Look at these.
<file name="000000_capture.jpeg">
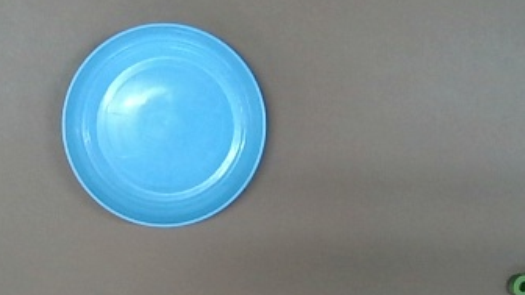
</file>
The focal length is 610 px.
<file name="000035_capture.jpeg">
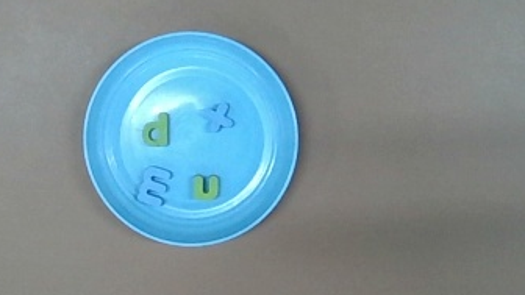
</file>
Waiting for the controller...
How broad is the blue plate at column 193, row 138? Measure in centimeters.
20.1

